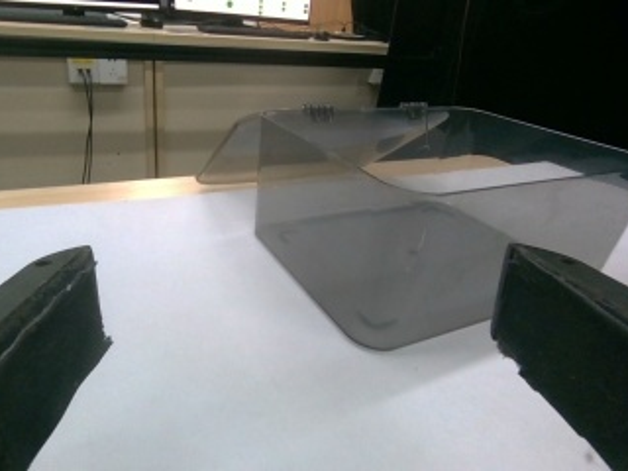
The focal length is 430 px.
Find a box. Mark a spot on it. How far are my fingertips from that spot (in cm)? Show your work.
Where the fingertips would meet: pixel (290, 264), depth ≈ 11.4 cm
Box: pixel (436, 226), depth ≈ 20.8 cm
Forward = object depth - fingertip depth = 20.8 - 11.4 = 9.4 cm
Right of the fingertips ≈ 8.0 cm
Down from the fingertips ≈ -1.2 cm
Total distance = sqrt(forward^2 + right^2 + down^2) = sqrt(9.4^2 + 8.0^2 + (-1.2)^2) = 12.4 cm
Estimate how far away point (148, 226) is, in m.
0.35
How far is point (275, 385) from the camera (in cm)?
21.5
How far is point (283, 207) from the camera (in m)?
0.30
